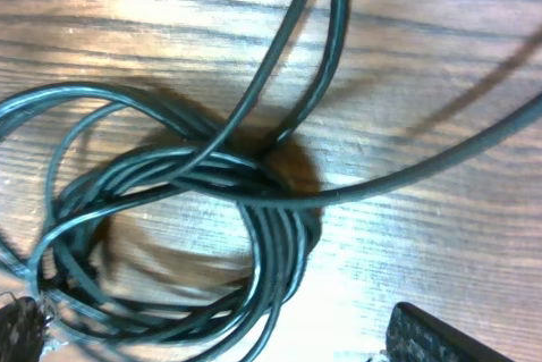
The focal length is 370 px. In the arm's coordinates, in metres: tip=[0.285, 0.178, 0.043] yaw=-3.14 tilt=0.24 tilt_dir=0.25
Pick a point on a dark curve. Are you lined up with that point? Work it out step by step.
Dark curve: at (203, 167)
Where the gripper would land: (249, 225)
Error right in the picture: about -0.018 m
Error up in the picture: about 0.020 m
Picture right, in the arm's axes = (cos(yaw), sin(yaw)) = (cos(-3.14), sin(-3.14)) = (-1.000, -0.002)
Picture up, in the arm's axes = (-sin(yaw), cos(yaw)) = (0.002, -1.000)
Move = error right * picture right + error up * picture up = -0.018 * (-1.000, -0.002) + 0.020 * (0.002, -1.000) = (0.018, -0.020) m
Goal = tip + move = (0.285, 0.178) + (0.018, -0.020) = (0.303, 0.158) m
Distance to move = sqrt(0.018^2 + (-0.020)^2) = 0.027 m
Lined up (within 0.02 m)? 0.027 >= 0.02, so no
